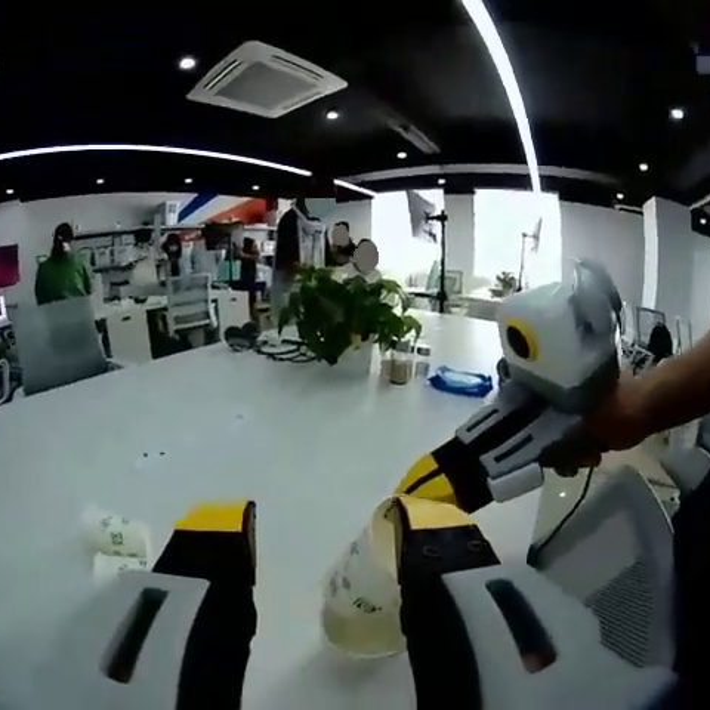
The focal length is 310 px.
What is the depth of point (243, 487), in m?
0.45
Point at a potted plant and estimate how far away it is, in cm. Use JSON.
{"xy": [340, 317], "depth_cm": 76.8}
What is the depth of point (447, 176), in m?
4.88
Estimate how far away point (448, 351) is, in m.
1.14
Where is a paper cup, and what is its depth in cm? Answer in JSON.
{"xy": [111, 533], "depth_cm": 25.8}
